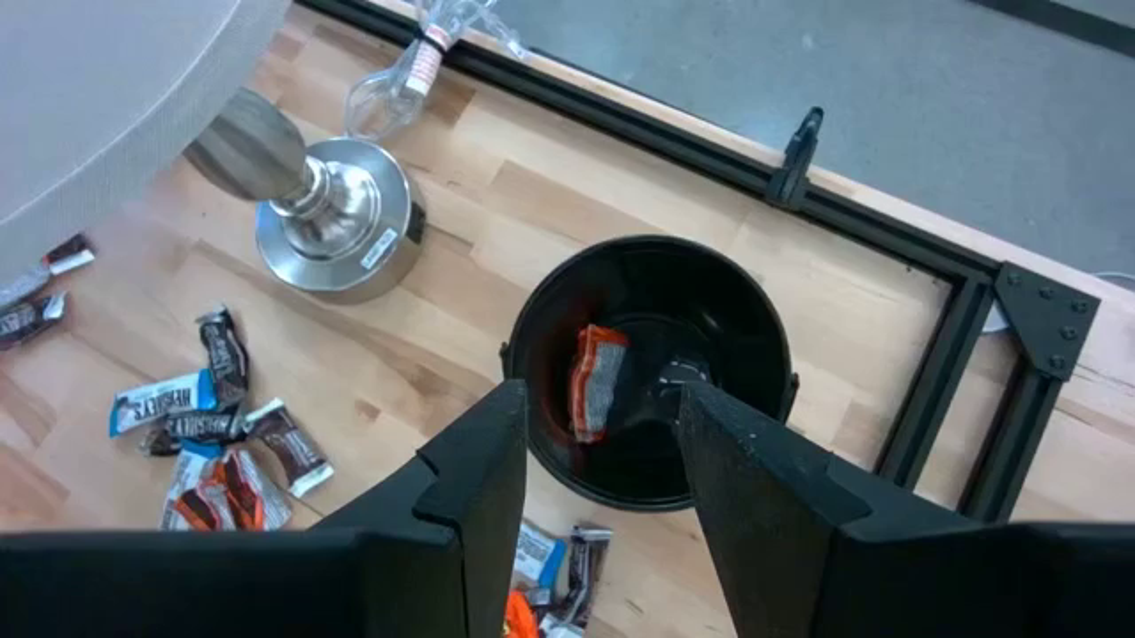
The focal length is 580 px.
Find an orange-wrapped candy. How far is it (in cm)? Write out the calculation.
Location: (594, 380)
Endpoints: (583, 441), (605, 326)
Apparent size = √((605 - 583)² + (441 - 326)²) = 117 px
True size ≈ 8.1 cm
Depth = focal length · true size / apparent size = 580 · 8.1 / 117 = 40.2 cm
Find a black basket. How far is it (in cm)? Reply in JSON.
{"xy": [648, 374], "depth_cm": 41.4}
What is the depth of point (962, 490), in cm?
37.7
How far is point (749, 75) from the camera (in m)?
1.360
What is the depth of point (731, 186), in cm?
43.9
